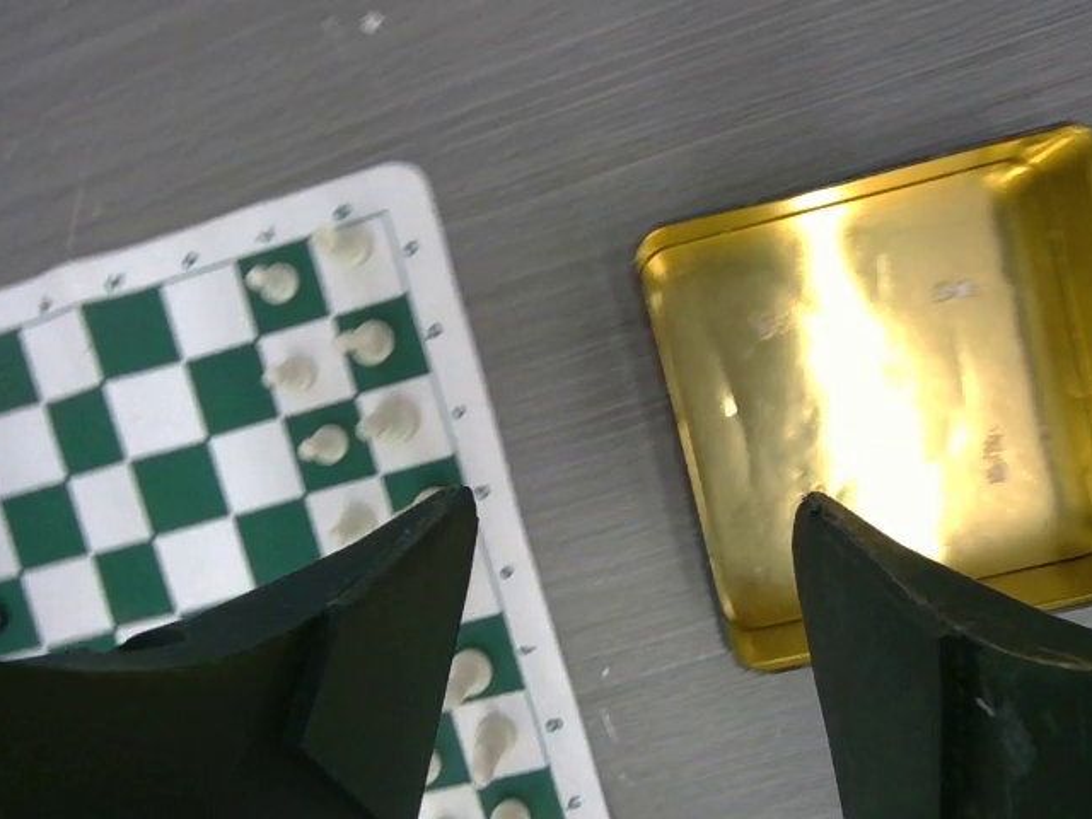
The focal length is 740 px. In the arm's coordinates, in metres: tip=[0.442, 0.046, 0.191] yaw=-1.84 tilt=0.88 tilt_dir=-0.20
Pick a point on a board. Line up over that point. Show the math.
Board: at (137, 502)
Spot straight below the gripper: (664, 459)
Offset right in the picture ≈ -0.244 m
Offset up in the picture ≈ -0.022 m
Picture right, in the arm's axes = (cos(yaw), sin(yaw)) = (cos(-1.84), sin(-1.84)) = (-0.266, -0.964)
Picture up, in the arm's axes = (-sin(yaw), cos(yaw)) = (0.964, -0.266)
Move = offset right * picture right + offset up * picture up = -0.244 * (-0.266, -0.964) + (-0.022) * (0.964, -0.266) = (0.044, 0.241) m
Target = tip + move = (0.442, 0.046) + (0.044, 0.241) = (0.486, 0.287) m
Distance to move = sqrt(0.044^2 + 0.241^2) = 0.245 m
Lined up already (within 0.02 m)? 0.245 >= 0.02, so no
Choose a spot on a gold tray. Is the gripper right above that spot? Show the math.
Gold tray: at (900, 345)
Spot straight below the gripper: (664, 459)
Offset right in the picture ≈ 0.101 m
Offset up in the picture ≈ 0.049 m
Picture right, in the arm's axes = (cos(yaw), sin(yaw)) = (cos(-1.84), sin(-1.84)) = (-0.266, -0.964)
Picture up, in the arm's axes = (-sin(yaw), cos(yaw)) = (0.964, -0.266)
Move = offset right * picture right + offset up * picture up = 0.101 * (-0.266, -0.964) + 0.049 * (0.964, -0.266) = (0.020, -0.110) m
Target = tip + move = (0.442, 0.046) + (0.020, -0.110) = (0.462, -0.064) m
Distance to move = sqrt(0.020^2 + (-0.110)^2) = 0.112 m
Lined up (within 0.02 m)? 0.112 >= 0.02, so no
